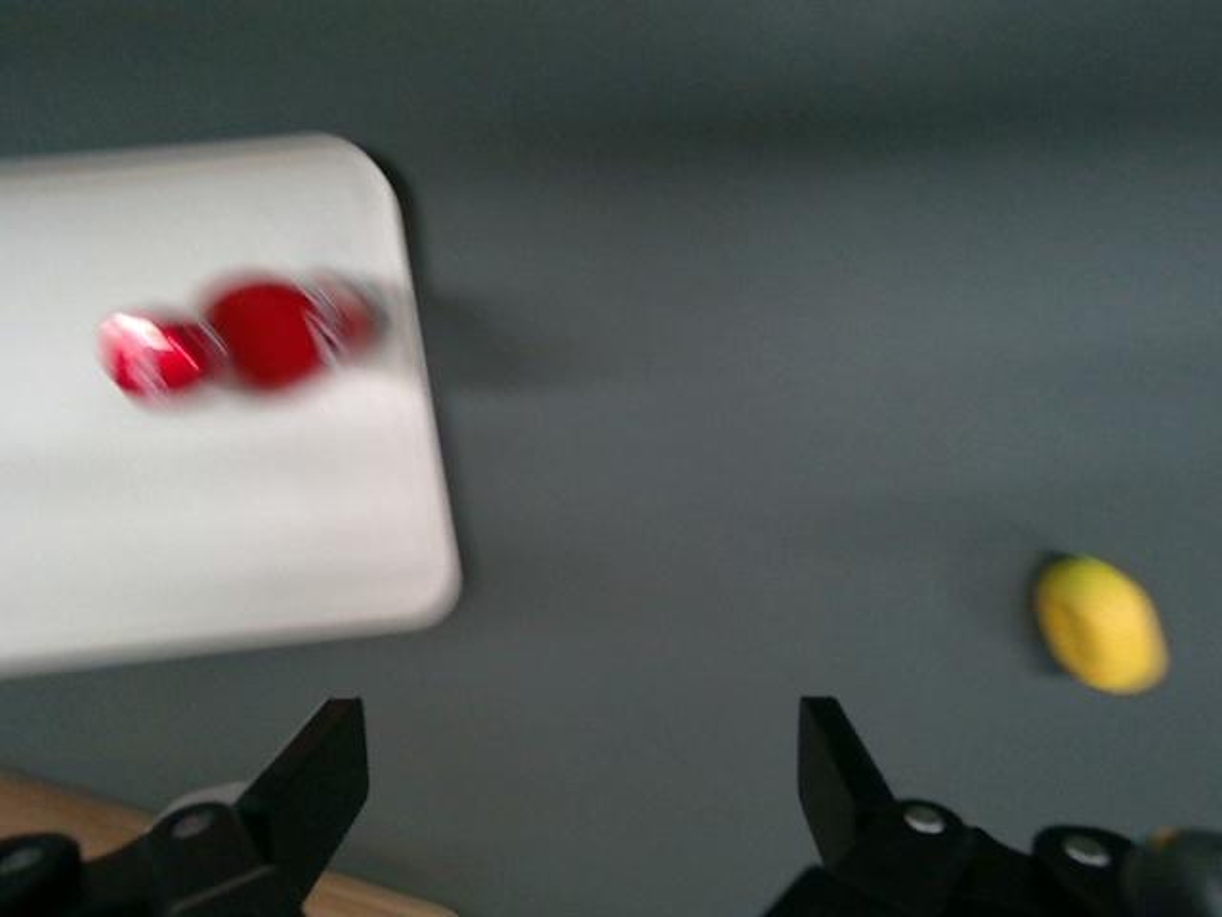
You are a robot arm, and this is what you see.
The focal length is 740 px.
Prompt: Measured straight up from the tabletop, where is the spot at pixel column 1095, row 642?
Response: 4.0 centimetres

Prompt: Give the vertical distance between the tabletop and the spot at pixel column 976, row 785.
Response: 0.0 centimetres

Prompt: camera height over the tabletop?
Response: 40.6 centimetres

